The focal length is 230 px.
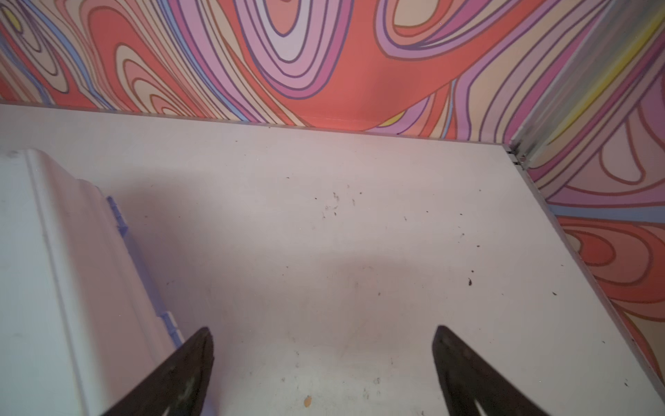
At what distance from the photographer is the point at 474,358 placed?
0.238 feet

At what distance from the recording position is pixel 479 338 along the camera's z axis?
0.231 meters

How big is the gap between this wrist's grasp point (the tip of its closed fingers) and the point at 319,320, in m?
0.155

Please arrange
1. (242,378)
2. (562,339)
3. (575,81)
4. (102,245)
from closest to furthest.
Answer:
1. (102,245)
2. (242,378)
3. (562,339)
4. (575,81)

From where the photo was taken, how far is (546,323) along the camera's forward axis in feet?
0.794

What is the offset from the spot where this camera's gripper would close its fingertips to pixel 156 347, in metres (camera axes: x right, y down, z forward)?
(-0.107, 0.037, 0.061)

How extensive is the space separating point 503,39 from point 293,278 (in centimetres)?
44.8

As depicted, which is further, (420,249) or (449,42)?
(449,42)

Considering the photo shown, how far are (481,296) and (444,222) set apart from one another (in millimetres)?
96

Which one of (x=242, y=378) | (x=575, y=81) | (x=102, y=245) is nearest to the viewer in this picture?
(x=102, y=245)

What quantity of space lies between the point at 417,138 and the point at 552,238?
0.239m

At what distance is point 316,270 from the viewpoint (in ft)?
0.892

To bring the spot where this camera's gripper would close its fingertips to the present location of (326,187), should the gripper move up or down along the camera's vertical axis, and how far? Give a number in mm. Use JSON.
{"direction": "up", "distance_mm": 79}

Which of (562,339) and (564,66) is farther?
(564,66)

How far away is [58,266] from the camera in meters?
0.136

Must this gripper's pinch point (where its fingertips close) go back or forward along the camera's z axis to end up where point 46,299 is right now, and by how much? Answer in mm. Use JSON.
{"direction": "forward", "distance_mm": 30}

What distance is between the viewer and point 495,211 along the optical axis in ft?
1.089

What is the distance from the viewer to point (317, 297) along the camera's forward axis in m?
0.252

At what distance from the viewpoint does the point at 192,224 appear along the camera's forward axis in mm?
307

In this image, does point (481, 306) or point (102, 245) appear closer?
point (102, 245)

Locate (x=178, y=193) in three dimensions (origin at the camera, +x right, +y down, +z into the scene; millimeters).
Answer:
(-205, -19, 340)

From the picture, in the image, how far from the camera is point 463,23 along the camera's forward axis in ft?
1.124

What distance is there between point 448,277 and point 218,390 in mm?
258

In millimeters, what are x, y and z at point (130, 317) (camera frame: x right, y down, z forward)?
(-124, 68, 153)

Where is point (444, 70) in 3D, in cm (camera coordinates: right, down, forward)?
(20.9, -21.3, 38.7)

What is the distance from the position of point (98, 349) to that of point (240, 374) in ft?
0.410

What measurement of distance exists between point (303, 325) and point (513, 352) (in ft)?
0.676
